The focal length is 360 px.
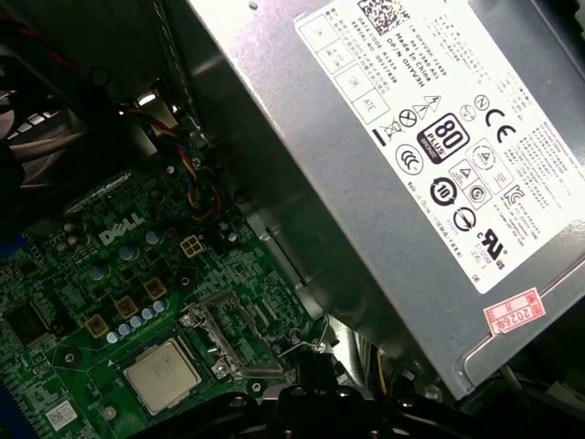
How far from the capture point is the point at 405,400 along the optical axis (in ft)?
0.347

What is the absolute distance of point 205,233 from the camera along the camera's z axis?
0.711 feet

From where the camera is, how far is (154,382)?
201 mm

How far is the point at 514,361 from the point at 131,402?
0.795 ft

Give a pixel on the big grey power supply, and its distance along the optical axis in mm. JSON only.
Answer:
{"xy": [430, 136], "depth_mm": 87}

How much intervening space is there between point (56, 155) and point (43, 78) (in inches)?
2.65

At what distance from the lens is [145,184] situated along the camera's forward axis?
21.6cm

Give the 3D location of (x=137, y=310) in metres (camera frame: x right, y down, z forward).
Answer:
(-0.087, 0.049, 0.202)

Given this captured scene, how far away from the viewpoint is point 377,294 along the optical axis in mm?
88

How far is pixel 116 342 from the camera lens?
205 millimetres

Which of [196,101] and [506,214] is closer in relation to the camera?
[506,214]

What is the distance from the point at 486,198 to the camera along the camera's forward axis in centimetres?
8.7

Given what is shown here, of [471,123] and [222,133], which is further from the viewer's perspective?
[222,133]

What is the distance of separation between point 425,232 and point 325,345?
0.155 meters

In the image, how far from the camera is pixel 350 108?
85mm

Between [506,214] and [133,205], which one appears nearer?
[506,214]

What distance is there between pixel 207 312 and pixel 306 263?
0.078 meters

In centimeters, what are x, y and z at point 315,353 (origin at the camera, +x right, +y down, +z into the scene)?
(1.4, 8.0, 22.2)
